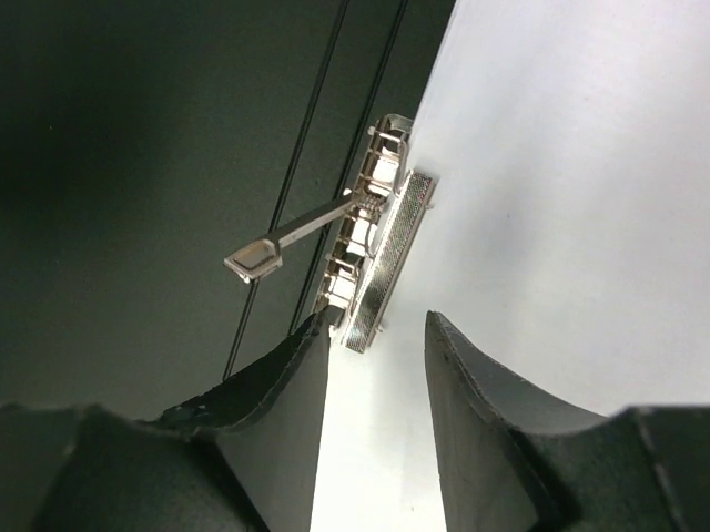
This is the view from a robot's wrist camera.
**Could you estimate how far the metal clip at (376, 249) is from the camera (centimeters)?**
18.3 cm

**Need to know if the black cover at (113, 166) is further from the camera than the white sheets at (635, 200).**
Yes

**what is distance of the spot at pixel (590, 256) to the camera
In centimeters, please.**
16.5 cm

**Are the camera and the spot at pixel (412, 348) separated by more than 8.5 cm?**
Yes

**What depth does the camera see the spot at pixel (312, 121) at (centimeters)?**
18.1 cm

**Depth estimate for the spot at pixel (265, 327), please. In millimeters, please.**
198 mm

